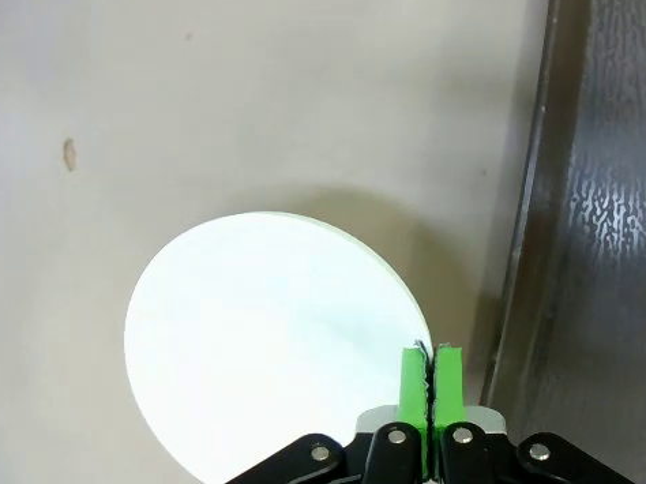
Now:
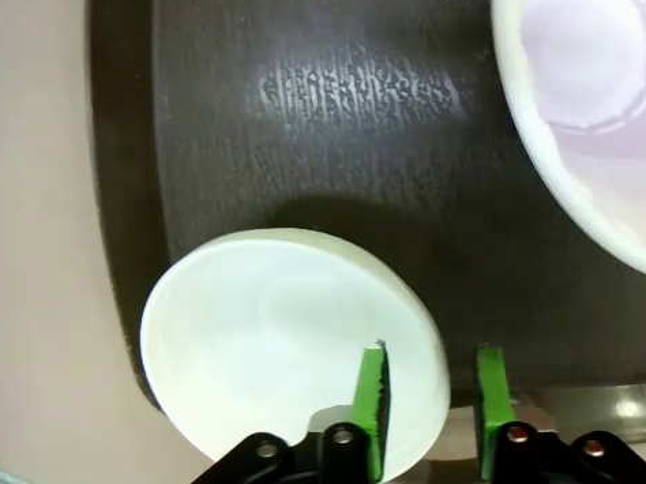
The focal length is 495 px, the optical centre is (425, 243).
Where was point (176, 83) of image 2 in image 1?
[548, 388]
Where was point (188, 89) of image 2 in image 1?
[559, 395]
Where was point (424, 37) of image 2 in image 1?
out of view
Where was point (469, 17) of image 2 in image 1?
out of view
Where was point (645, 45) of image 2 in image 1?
out of view
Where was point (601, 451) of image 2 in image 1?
on the gripper
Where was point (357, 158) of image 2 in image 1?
out of view
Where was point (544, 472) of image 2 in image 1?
on the gripper
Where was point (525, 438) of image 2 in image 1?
on the gripper
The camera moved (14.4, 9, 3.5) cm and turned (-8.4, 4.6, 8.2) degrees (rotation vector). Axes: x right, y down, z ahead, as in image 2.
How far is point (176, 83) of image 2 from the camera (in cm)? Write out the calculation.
Match in image 1: (548, 388)
Lens distortion: too large to triangulate
Depth by eye ≈ 17.8 cm
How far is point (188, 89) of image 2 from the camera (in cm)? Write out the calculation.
Match in image 1: (559, 395)
Lens distortion: too large to triangulate
Depth by eye ≈ 17.9 cm
